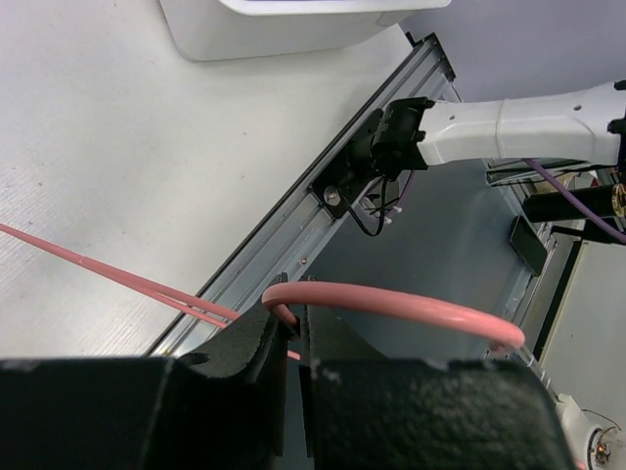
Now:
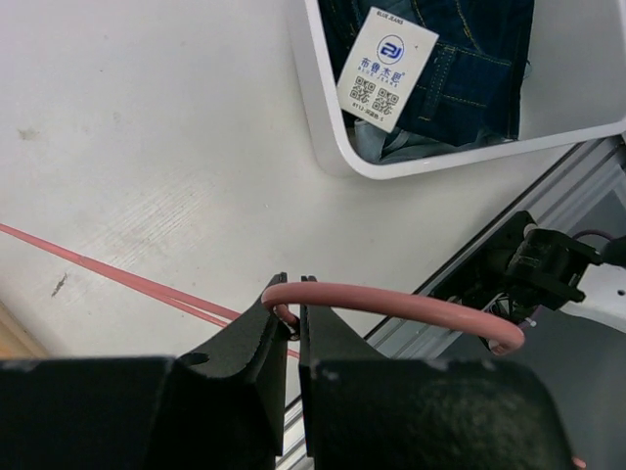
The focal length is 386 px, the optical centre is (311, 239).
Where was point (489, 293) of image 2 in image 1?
[361, 182]
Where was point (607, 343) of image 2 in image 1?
[454, 224]
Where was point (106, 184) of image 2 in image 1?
out of view
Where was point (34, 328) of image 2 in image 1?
out of view
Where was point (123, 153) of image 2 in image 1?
out of view
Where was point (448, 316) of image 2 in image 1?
moved
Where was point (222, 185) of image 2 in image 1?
[64, 67]
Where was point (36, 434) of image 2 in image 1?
on the gripper
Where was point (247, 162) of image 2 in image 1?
[93, 42]
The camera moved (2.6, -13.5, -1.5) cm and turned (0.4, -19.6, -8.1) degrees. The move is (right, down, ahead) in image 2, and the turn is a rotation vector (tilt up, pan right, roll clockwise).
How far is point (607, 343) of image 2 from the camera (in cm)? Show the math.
In image 1: (454, 224)
Lens distortion: small
Without the rotation = (454, 224) rotated by (-0.4, 19.6, 8.1) degrees = (634, 259)
Disparity in y = 259 − 343 = -84 px
Pixels from centre = 259 − 239 = 20 px
Depth = (focal length × move down − pixels from centre × move ahead) / disparity = (386 × (-13.5) − 20 × (-1.5)) / (-84) = (-5211 − (-30)) / (-84) = -5181 / (-84) = 61.7 cm
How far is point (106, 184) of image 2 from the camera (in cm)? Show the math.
In image 1: out of view, so can't triangulate
Depth by eye ≈ 44.3 cm
